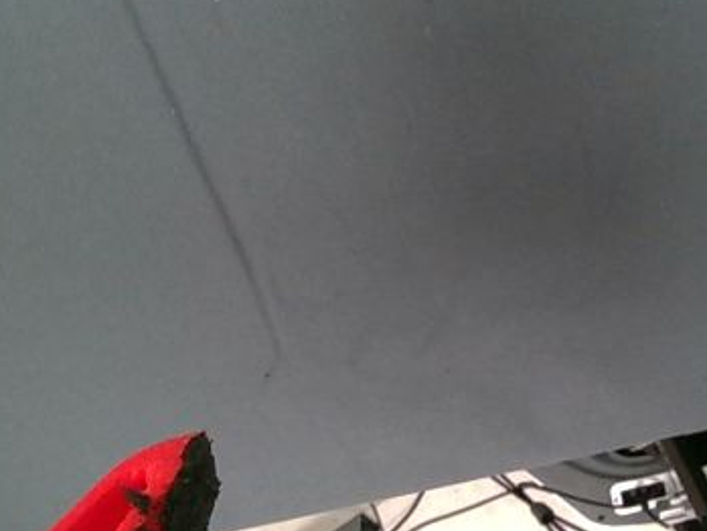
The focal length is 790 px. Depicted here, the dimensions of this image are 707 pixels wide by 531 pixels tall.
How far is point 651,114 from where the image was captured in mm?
227

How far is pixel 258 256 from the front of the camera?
0.846 feet

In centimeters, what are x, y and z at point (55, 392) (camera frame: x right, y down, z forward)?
(-10.1, 4.4, 28.8)

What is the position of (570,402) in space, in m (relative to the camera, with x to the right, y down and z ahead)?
(0.078, 0.050, 0.278)

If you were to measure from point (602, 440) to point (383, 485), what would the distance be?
85 mm

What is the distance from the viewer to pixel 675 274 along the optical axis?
0.251 m

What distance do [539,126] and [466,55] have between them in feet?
0.099

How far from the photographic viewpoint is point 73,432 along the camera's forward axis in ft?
0.971

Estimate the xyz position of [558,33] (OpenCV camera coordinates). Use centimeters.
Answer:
(5.8, -6.5, 21.8)

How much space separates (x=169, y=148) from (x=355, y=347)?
0.087 m

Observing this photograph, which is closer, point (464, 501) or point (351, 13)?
point (351, 13)

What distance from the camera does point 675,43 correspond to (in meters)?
0.217

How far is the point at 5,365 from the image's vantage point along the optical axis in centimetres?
28.4

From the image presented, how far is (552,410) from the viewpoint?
0.280 metres

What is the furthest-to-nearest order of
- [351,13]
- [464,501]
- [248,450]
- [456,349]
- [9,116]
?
[464,501] > [248,450] > [456,349] > [9,116] > [351,13]

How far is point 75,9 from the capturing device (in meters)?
0.227

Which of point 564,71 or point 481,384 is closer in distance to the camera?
point 564,71

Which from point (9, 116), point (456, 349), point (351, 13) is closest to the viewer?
point (351, 13)

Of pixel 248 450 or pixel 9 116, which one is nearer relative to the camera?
pixel 9 116

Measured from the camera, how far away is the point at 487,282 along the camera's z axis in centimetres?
25.8

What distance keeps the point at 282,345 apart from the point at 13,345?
0.088 meters

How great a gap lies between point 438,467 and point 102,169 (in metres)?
0.156

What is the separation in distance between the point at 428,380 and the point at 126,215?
0.112 m
